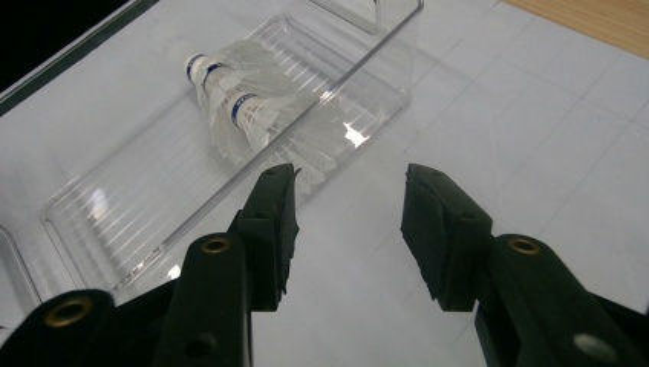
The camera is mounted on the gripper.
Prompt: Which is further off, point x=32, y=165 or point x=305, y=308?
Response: Point x=32, y=165 is the more distant one.

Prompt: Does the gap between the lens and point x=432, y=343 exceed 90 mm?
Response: Yes

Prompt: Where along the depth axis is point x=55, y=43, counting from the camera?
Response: Point x=55, y=43 sits about 339 mm away.

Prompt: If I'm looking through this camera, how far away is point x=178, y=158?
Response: Depth: 251 mm.

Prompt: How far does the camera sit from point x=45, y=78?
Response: I'd estimate 323 mm.

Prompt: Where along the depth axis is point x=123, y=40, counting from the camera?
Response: It's about 326 mm away.

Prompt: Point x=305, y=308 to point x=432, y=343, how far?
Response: That's roughly 71 mm.

